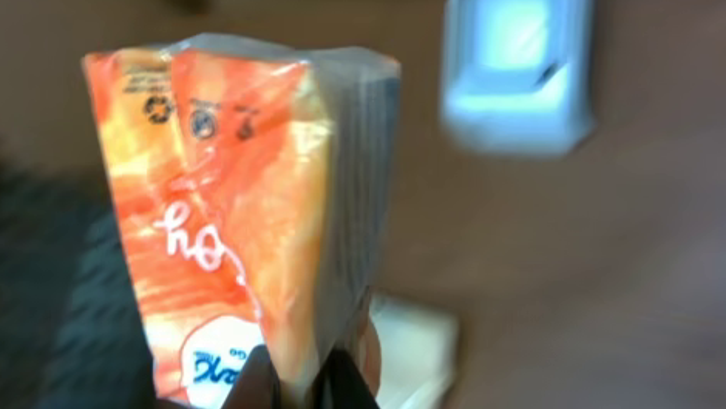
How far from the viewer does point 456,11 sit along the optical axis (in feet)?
1.24

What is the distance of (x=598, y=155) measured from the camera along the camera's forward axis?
378mm

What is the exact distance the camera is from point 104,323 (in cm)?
49.9

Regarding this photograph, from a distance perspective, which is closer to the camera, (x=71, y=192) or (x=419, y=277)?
(x=419, y=277)

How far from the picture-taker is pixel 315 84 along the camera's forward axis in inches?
2.71

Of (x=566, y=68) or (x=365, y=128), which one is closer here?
(x=365, y=128)

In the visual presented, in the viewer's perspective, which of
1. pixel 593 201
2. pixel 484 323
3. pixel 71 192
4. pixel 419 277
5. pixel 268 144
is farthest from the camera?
pixel 71 192

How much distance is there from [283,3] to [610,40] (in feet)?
1.32

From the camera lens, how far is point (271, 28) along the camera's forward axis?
63.8 cm

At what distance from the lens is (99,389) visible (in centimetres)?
50.9

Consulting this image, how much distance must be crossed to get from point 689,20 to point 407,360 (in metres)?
0.32

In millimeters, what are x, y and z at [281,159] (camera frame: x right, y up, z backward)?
(-12, 6, -70)

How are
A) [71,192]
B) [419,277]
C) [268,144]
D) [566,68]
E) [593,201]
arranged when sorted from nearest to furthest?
1. [268,144]
2. [566,68]
3. [593,201]
4. [419,277]
5. [71,192]

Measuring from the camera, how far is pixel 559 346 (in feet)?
1.19

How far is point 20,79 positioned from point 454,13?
588mm

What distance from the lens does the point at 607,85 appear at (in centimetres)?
38.5

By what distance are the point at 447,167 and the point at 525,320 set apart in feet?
0.47

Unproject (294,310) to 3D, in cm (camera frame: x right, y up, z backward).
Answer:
(-1.0, -1.5, -7.2)

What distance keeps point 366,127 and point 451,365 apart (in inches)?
14.08

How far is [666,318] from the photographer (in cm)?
33.3

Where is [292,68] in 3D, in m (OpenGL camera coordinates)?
(-0.010, 0.019, -0.070)

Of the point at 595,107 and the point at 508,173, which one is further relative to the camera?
the point at 508,173

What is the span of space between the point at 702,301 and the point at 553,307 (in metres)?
0.09
